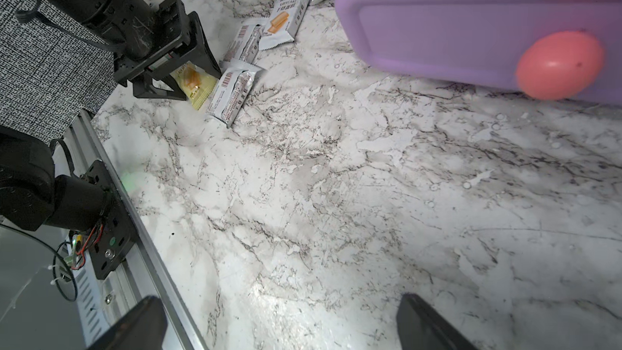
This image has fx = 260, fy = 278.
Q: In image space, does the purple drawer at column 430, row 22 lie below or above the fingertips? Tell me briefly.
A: The purple drawer at column 430, row 22 appears above the fingertips in the photo.
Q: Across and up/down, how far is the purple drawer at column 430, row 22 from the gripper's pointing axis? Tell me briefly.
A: Move the gripper 7.1 cm right and 9.1 cm up.
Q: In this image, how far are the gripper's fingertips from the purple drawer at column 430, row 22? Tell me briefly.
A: Around 13.8 cm to the purple drawer.
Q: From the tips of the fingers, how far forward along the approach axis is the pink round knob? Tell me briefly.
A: I'd say 4.0 cm.
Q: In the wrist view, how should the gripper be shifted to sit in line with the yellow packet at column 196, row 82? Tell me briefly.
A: The offset is 12.2 cm left and 2.5 cm up.
